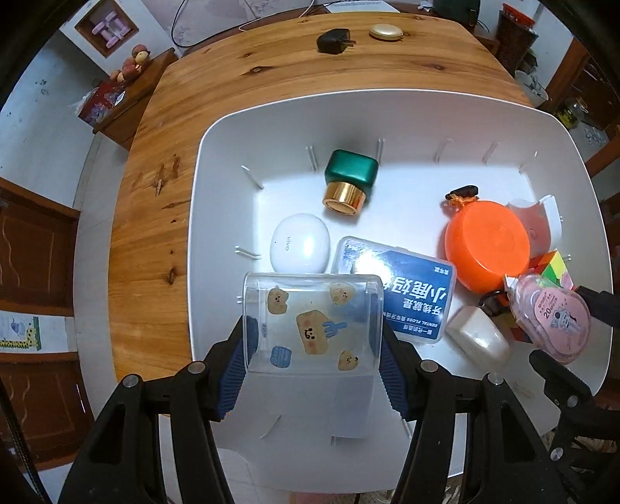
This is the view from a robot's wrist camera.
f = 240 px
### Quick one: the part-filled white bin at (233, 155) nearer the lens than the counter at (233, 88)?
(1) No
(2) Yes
(2) Yes

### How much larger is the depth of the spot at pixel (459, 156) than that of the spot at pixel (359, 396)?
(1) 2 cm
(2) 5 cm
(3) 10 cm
(2) 5 cm

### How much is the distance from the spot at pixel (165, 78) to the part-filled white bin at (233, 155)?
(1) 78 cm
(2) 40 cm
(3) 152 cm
(2) 40 cm

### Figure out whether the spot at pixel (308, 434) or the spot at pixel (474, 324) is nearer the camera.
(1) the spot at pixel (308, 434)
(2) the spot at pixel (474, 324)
(2) the spot at pixel (474, 324)

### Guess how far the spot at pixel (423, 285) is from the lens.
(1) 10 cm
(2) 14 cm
(2) 14 cm

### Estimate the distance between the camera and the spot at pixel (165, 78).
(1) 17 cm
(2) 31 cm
(2) 31 cm

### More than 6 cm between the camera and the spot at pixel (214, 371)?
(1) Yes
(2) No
(1) Yes

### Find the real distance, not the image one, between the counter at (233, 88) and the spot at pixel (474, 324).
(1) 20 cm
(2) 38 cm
(2) 38 cm

